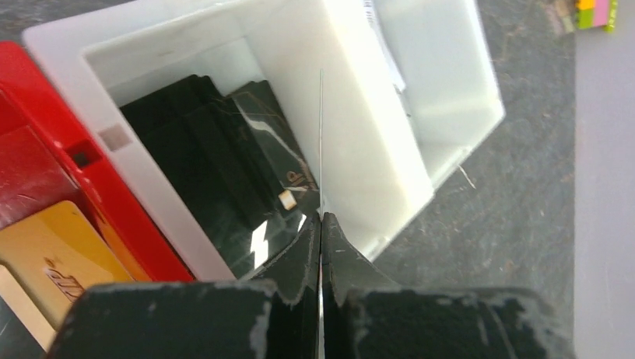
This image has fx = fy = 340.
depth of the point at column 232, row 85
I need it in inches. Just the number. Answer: 8
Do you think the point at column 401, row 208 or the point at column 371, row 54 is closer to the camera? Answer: point at column 371, row 54
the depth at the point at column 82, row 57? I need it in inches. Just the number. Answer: 4
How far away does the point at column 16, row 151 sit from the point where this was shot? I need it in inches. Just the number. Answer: 6
